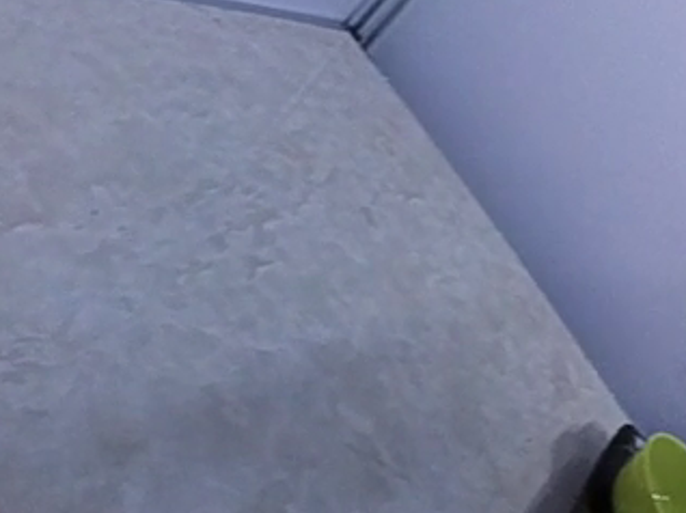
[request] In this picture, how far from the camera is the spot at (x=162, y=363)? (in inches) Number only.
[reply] 14.1
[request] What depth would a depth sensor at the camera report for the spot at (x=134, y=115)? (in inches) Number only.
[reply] 18.4
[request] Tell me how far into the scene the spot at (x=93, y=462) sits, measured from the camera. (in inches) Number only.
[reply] 11.8
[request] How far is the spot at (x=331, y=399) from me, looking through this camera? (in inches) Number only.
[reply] 16.3
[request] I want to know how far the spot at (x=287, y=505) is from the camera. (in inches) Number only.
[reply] 13.7
